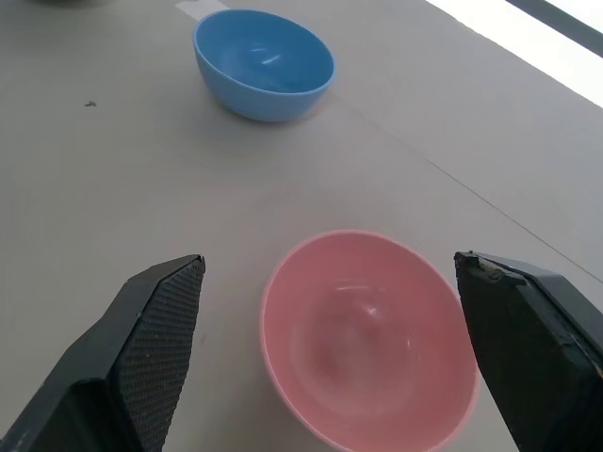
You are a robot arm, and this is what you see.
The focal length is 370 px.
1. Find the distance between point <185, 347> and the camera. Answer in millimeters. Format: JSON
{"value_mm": 87}
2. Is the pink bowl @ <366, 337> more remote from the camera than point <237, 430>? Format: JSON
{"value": true}
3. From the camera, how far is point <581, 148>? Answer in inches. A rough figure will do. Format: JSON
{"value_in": 20}
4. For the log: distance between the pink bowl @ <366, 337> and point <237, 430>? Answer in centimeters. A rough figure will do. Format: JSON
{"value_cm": 10}
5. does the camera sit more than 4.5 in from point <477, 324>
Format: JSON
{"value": false}
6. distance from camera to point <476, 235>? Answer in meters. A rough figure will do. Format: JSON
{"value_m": 0.36}
